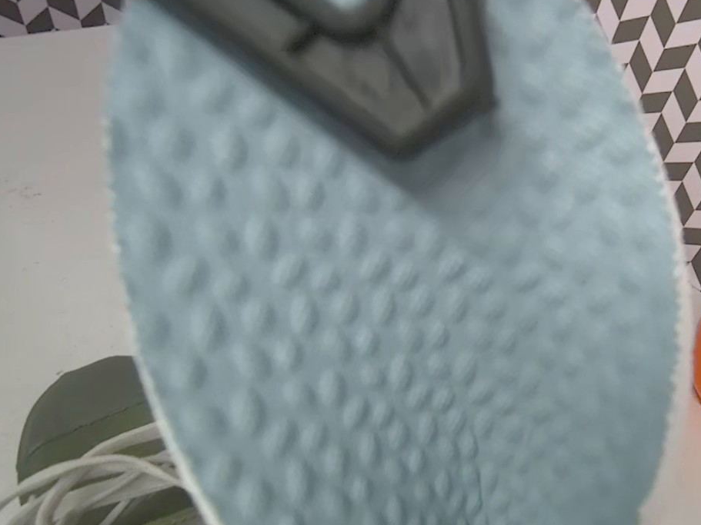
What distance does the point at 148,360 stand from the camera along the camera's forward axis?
52 mm

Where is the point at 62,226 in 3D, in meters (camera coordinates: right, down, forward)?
(-0.201, -0.021, 0.410)

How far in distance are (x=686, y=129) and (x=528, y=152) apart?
0.499m

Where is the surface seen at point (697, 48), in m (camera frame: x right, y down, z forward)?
(0.299, -0.171, 0.422)

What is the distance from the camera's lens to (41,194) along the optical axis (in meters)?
0.429

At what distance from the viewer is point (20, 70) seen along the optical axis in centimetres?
53.2

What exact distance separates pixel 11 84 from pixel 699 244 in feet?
2.116

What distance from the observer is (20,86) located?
0.514 meters

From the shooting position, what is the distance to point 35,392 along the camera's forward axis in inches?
12.52

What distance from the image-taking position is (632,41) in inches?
18.16

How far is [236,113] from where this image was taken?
2.12 inches

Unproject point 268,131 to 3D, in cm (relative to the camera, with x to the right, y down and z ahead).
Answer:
(-0.8, -1.2, 5.4)

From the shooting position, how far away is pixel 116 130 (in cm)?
5.3

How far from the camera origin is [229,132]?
0.054 meters
